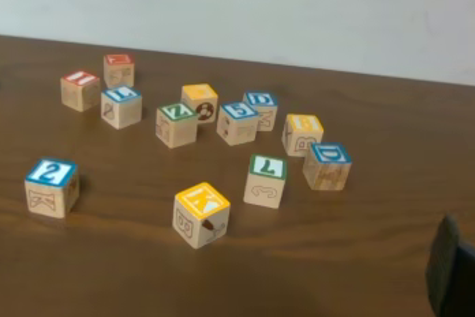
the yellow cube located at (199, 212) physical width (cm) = 4.6
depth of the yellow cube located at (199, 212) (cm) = 31.1
